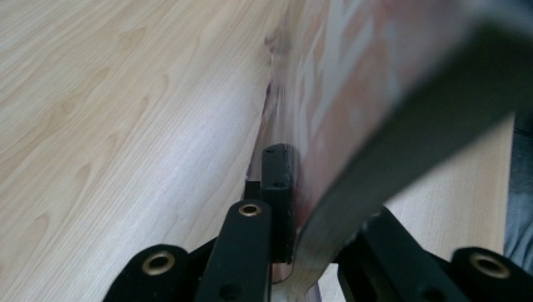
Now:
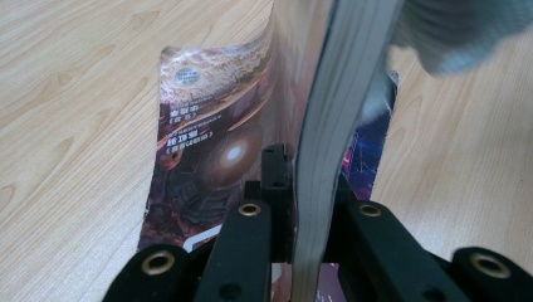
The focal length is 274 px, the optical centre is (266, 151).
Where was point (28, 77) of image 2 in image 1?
[32, 109]
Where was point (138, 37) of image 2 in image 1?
[130, 56]
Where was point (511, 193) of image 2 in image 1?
[473, 164]
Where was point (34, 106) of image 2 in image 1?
[46, 137]
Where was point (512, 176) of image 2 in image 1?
[473, 150]
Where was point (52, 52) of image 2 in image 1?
[49, 81]
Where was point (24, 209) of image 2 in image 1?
[62, 235]
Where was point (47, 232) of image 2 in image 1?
[87, 252]
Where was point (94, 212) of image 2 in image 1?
[126, 228]
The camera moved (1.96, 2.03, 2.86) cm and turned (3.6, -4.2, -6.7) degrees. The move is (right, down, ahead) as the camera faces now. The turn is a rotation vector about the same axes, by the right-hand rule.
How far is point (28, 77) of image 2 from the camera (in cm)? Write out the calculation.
Same point in image 1: (32, 109)
Lens distortion: small
With the camera's turn undone = (32, 109) rotated by (-3.6, 4.2, 6.7) degrees = (72, 104)
Shift in x = 72 - 28 = 44 px
Pixels from centre = 72 - 266 = -194 px
Depth = (focal length · move right - pixels from centre · move ahead) / shift = (274 · 1.96 - (-194) · 2.86) / 44 = (537.04 - (-554.84)) / 44 = 1091.88 / 44 = 24.8 cm
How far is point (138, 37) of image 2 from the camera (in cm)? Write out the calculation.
Same point in image 1: (130, 56)
Lens distortion: small
With the camera's turn undone = (130, 56) rotated by (-3.6, 4.2, 6.7) degrees = (167, 64)
Shift in x = 167 - 138 = 29 px
Pixels from centre = 167 - 266 = -99 px
Depth = (focal length · move right - pixels from centre · move ahead) / shift = (274 · 1.96 - (-99) · 2.86) / 29 = (537.04 - (-283.14)) / 29 = 820.18 / 29 = 28.3 cm
